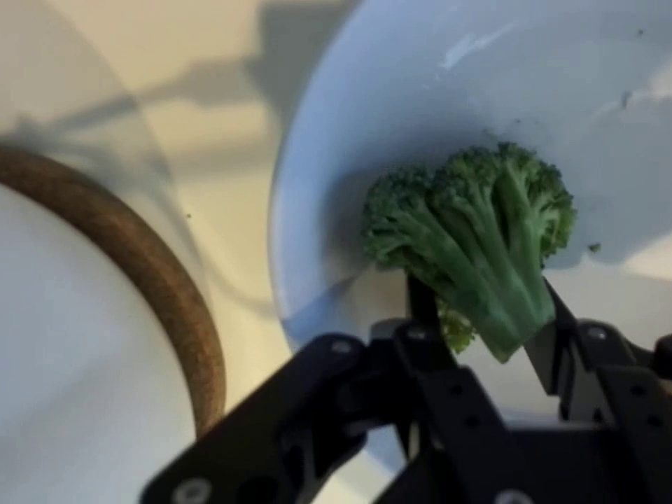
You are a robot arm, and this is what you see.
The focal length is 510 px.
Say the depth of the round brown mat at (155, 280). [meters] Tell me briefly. The round brown mat at (155, 280) sits about 0.19 metres away.
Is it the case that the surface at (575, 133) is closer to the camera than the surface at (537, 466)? No.
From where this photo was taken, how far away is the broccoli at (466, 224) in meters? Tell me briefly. 0.14 metres, roughly.
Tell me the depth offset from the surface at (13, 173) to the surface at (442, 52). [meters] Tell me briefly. Close to -0.04 metres.
